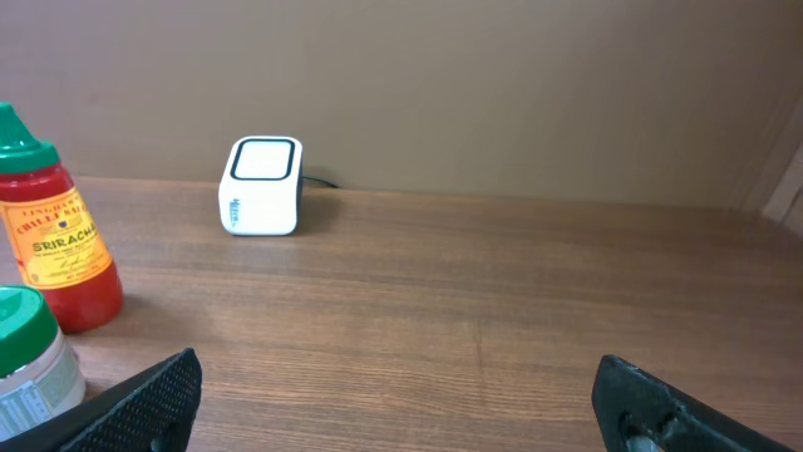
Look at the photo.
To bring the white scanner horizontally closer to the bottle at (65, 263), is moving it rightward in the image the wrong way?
Yes.
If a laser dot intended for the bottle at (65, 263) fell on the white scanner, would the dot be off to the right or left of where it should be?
Right.
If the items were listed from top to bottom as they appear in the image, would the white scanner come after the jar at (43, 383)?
No.
